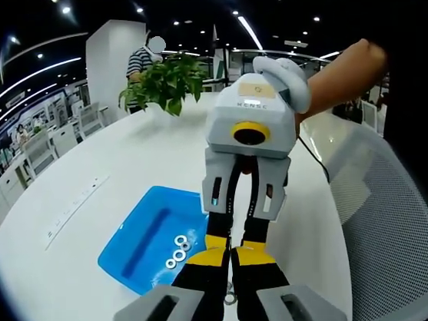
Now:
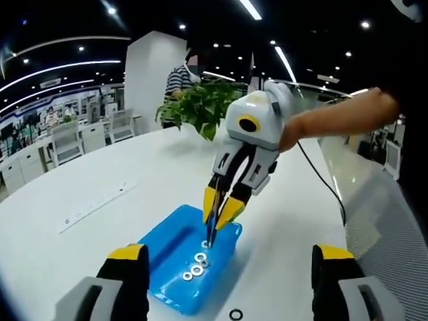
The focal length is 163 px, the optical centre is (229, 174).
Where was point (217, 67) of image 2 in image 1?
[180, 45]
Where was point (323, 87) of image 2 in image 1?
[292, 52]
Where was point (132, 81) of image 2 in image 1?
[95, 75]
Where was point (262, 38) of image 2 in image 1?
[224, 10]
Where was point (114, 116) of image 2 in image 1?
[81, 114]
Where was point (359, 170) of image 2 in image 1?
[336, 129]
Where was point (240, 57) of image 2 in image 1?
[202, 32]
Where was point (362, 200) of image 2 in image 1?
[344, 157]
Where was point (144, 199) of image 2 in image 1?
[117, 189]
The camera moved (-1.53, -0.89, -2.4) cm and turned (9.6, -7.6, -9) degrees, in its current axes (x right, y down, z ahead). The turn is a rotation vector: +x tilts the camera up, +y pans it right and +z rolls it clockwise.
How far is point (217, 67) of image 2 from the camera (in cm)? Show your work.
Match in image 1: (180, 45)
Lens distortion: too large to triangulate
Depth ≈ 448.1 cm
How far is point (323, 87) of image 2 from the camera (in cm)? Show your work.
Match in image 1: (292, 52)
Lens distortion: too large to triangulate
Depth ≈ 448.1 cm
